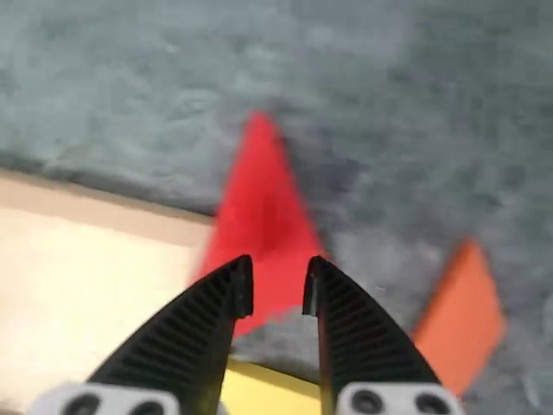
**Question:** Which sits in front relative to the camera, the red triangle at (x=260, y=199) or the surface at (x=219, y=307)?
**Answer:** the surface at (x=219, y=307)

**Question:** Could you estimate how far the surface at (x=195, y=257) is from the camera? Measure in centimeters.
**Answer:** 13.9cm

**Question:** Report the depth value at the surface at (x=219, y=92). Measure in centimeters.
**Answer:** 13.1cm

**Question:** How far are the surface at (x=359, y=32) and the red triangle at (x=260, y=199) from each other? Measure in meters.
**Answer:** 0.064m

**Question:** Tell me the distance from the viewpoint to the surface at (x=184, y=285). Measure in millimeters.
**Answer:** 149mm

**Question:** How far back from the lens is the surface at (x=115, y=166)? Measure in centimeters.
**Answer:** 14.0cm

